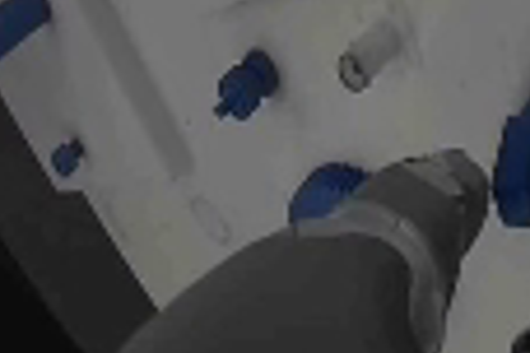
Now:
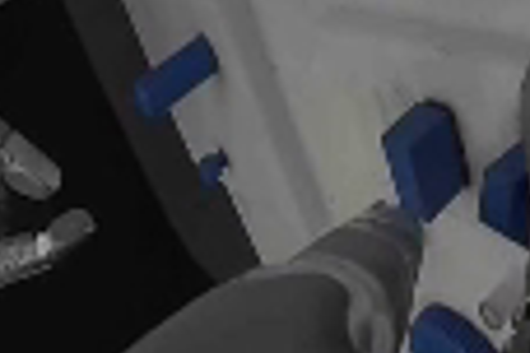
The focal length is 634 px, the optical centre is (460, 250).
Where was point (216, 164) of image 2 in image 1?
[69, 159]
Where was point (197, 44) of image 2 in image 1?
out of view
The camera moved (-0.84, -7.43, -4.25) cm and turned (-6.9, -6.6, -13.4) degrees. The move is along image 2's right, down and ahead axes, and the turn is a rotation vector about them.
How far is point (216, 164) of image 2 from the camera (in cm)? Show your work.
Same point in image 1: (69, 159)
Lens distortion: too large to triangulate
Depth ≈ 32.6 cm
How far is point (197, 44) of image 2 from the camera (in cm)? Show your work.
Same point in image 1: out of view, so can't triangulate
Depth ≈ 25.8 cm
